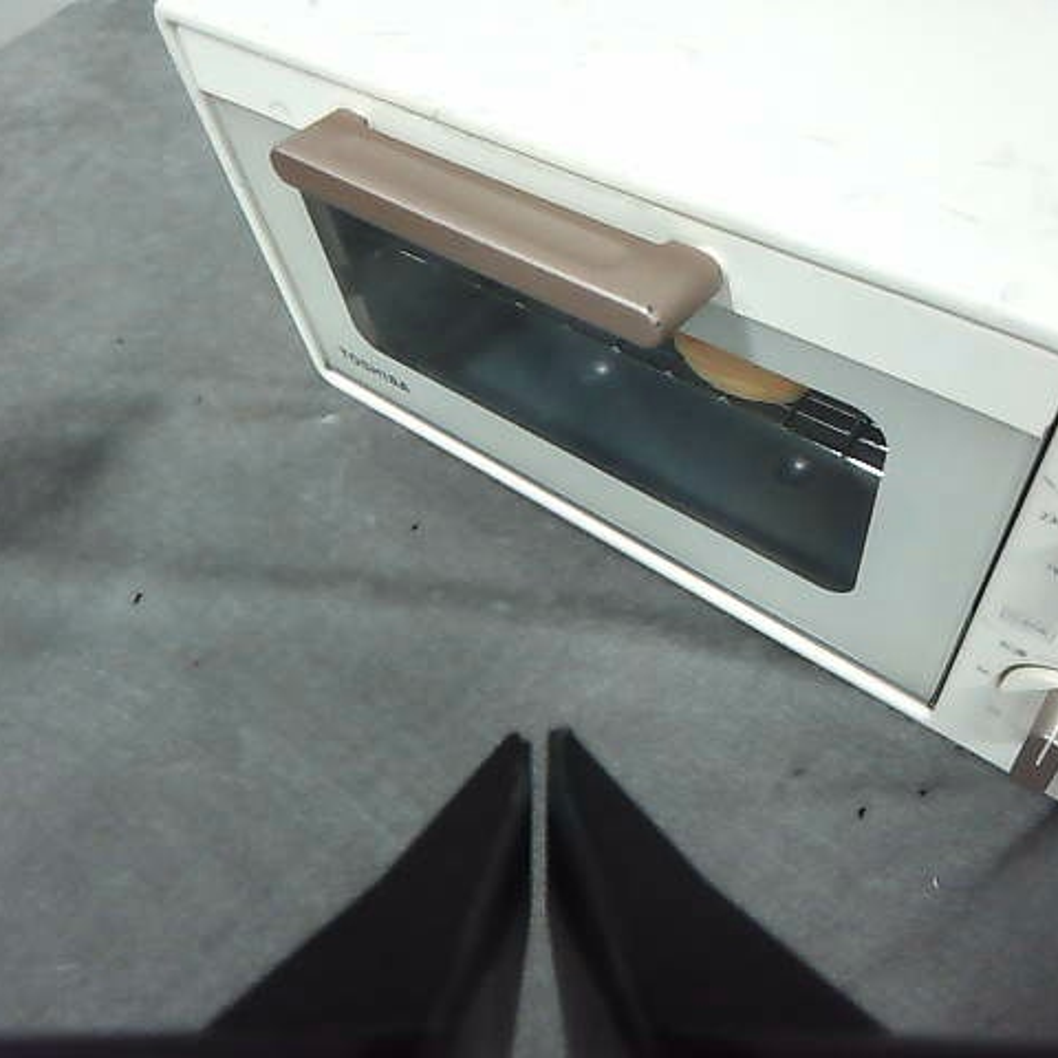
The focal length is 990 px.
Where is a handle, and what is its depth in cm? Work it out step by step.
Position in the image: (492, 228)
Endpoints: (475, 269), (509, 185)
Apparent span = √((509 − 475)² + (269 − 185)²) = 91 px
True span ≈ 2.5 cm
Distance from the camera = focal length × true span ÷ apparent span = 990 × 2.5 ÷ 91 = 27.2 cm
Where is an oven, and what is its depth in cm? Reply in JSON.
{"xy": [759, 131], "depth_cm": 23.5}
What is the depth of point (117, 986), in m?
0.346
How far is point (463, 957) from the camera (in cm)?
7.6
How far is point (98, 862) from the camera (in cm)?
37.3
